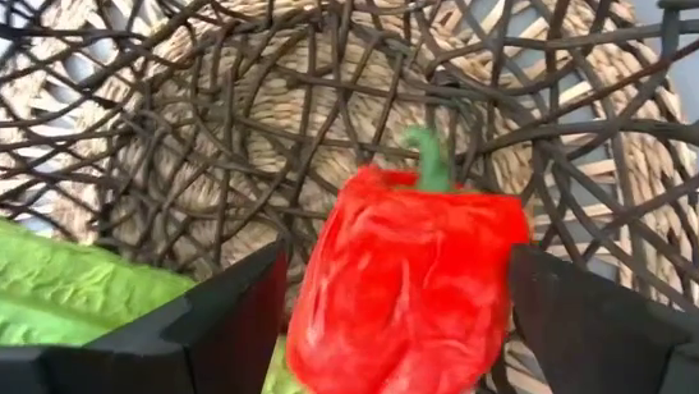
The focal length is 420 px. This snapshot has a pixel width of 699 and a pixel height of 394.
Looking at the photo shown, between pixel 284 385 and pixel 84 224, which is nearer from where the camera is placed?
pixel 284 385

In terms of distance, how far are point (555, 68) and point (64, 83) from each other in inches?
10.15

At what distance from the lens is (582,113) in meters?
0.172

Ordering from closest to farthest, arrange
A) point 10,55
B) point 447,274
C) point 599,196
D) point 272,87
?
point 447,274
point 599,196
point 272,87
point 10,55

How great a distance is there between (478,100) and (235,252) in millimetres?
135

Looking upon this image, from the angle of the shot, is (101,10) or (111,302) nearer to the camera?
(111,302)

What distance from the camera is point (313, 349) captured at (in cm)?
12.3

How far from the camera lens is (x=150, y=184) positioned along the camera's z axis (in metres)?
0.219

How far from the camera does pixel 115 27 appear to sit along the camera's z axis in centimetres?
22.8

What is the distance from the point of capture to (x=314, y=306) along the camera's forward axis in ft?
0.405

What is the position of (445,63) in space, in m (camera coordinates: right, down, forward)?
(0.044, -0.061, 0.187)

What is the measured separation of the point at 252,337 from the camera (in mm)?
82

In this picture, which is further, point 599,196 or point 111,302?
point 599,196

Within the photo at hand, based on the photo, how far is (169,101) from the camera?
0.217m

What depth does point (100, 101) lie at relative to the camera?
22.9cm

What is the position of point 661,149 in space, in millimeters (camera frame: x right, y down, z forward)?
(128, -20, 164)

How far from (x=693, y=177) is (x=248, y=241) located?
19.6 centimetres

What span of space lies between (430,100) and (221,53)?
10.9 centimetres

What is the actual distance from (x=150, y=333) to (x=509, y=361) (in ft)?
0.499

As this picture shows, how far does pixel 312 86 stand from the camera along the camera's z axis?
20.0cm

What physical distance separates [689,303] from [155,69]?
27.0 centimetres

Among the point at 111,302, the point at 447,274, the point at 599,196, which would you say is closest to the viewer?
the point at 447,274

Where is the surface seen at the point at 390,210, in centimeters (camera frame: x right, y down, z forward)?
(1.2, 0.4, 12.0)
